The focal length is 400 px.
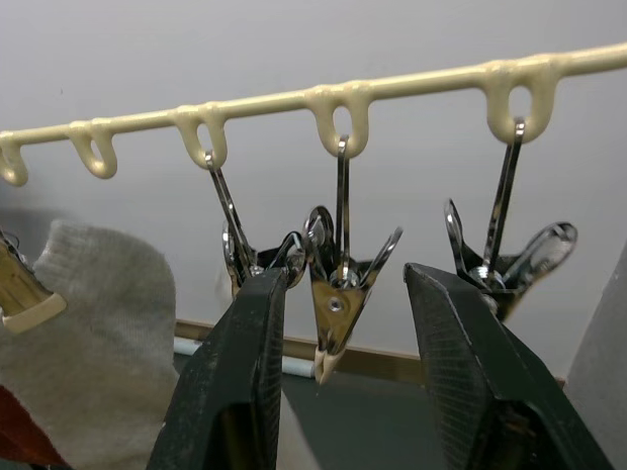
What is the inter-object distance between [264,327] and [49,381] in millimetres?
197

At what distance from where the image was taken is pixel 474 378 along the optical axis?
6.6 centimetres

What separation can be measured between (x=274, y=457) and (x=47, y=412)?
0.680 ft

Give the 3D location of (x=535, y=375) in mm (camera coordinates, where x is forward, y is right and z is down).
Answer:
(64, 36, 23)

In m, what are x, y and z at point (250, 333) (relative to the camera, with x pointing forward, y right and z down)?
(0.072, -0.012, 0.018)

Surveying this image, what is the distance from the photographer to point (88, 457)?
9.83 inches

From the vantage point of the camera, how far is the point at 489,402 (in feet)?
0.201

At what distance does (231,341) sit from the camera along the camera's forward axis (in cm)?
7.1

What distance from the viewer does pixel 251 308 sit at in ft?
0.258

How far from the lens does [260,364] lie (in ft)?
0.219

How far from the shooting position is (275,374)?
0.077 metres

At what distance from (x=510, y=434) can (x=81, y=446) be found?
0.273 meters

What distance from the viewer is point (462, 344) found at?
0.071m
